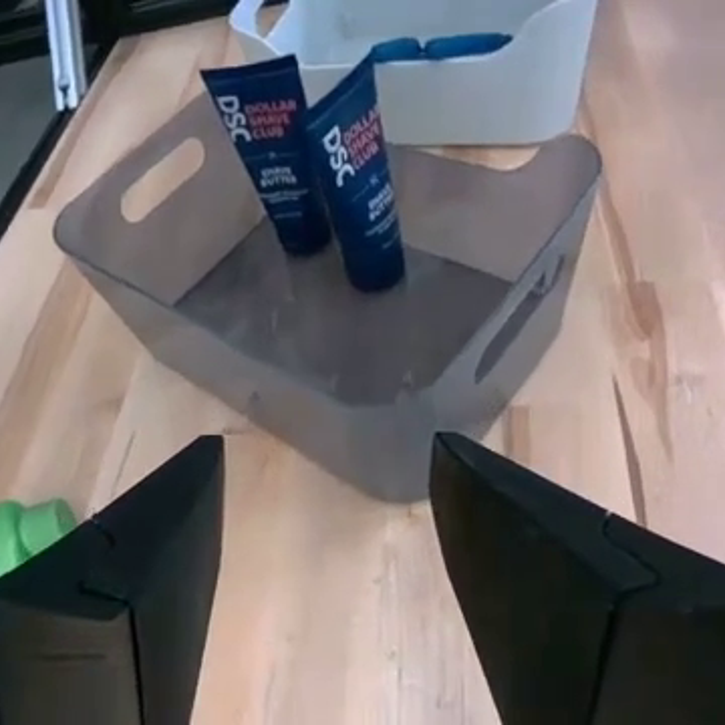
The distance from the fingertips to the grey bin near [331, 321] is twenty-one centimetres.
